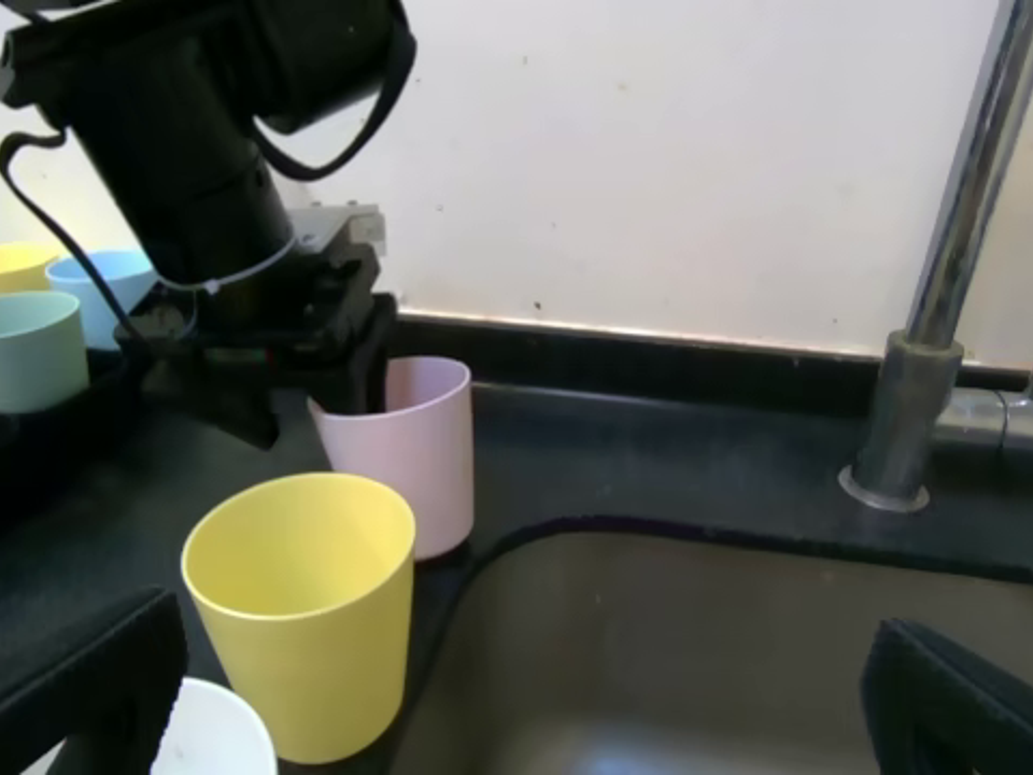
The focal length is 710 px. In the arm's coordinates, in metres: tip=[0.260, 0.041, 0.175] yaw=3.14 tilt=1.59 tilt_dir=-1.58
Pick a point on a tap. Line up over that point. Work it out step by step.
Tap: at (958, 237)
Going straight down, the gripper lands: below the picture
Error right in the picture ~ 0.212 m
Error up in the picture ~ 0.273 m
Picture right, in the arm's axes = (cos(yaw), sin(yaw)) = (cos(3.14), sin(3.14)) = (-1.000, 0.002)
Picture up, in the arm's axes = (-sin(yaw), cos(yaw)) = (-0.002, -1.000)
Move = error right * picture right + error up * picture up = 0.212 * (-1.000, 0.002) + 0.273 * (-0.002, -1.000) = (-0.213, -0.273) m
Goal = tip + move = (0.260, 0.041) + (-0.213, -0.273) = (0.047, -0.232) m
Length of the move = sqrt((-0.213)**2 + (-0.273)**2) = 0.346 m
Lined up before moving (within 0.02 m)? 0.346 >= 0.02, so no
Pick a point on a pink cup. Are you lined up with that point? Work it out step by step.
Pink cup: at (403, 451)
Going straight down, the gripper lands: below the picture
Error right in the picture ~ -0.056 m
Error up in the picture ~ 0.187 m
Picture right, in the arm's axes = (cos(yaw), sin(yaw)) = (cos(3.14), sin(3.14)) = (-1.000, 0.002)
Picture up, in the arm's axes = (-sin(yaw), cos(yaw)) = (-0.002, -1.000)
Move = error right * picture right + error up * picture up = -0.056 * (-1.000, 0.002) + 0.187 * (-0.002, -1.000) = (0.056, -0.187) m
Goal = tip + move = (0.260, 0.041) + (0.056, -0.187) = (0.316, -0.146) m
Length of the move = sqrt(0.056**2 + (-0.187)**2) = 0.195 m
Lined up (within 0.02 m)? 0.195 >= 0.02, so no
